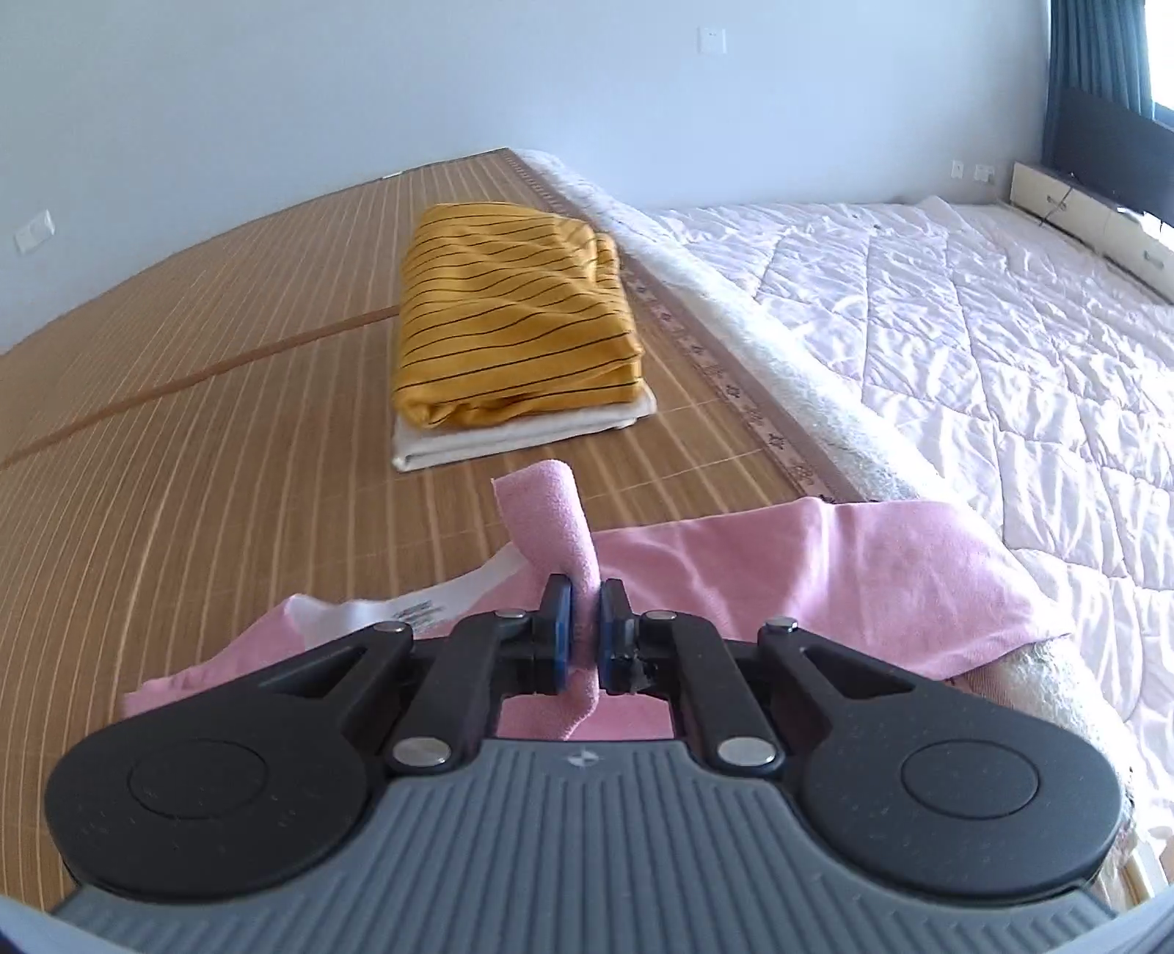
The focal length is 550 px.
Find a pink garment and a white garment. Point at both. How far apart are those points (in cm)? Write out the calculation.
Pink garment: at (915, 584), depth: about 24.2 cm
White garment: at (417, 448), depth: about 35.3 cm
Offset across the image: about 28.8 cm
Depth offset = 35.3 - 24.2 = 11.1 cm
Total distance = sqrt(offset across the image^2 + depth offset^2) = sqrt(28.8^2 + 11.1^2) = 30.9 cm
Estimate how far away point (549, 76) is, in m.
1.044
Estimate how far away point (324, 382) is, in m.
0.447
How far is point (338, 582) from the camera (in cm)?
29.1
